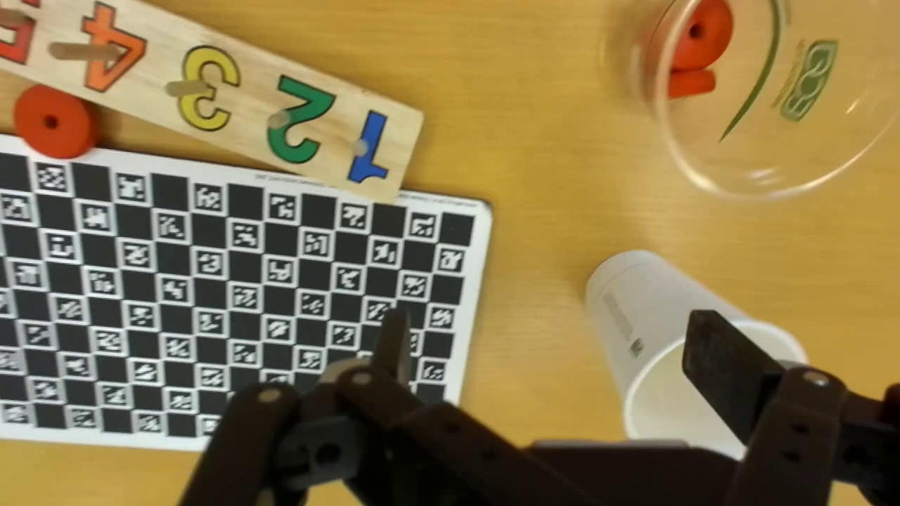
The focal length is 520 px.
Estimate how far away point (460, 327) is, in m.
0.328
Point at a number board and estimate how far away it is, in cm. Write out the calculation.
Location: (246, 119)
Edges: (185, 135), (222, 33)
Apparent span = √((222 − 185)² + (135 − 33)²) = 109 px
Real span ≈ 5.4 cm
Depth = focal length × real span ÷ apparent span = 520 × 5.4 ÷ 109 = 25.8 cm
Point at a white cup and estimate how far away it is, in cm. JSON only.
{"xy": [626, 317], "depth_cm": 27.0}
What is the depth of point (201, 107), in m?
0.257
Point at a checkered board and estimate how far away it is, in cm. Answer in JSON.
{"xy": [210, 302], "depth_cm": 30.9}
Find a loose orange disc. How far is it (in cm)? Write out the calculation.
Location: (71, 138)
Edges: (45, 154), (67, 94)
Apparent span = √((67 − 45)² + (154 − 94)²) = 64 px
Real span ≈ 3.3 cm
Depth = focal length × real span ÷ apparent span = 520 × 3.3 ÷ 64 = 26.8 cm
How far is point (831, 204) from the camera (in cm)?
31.9
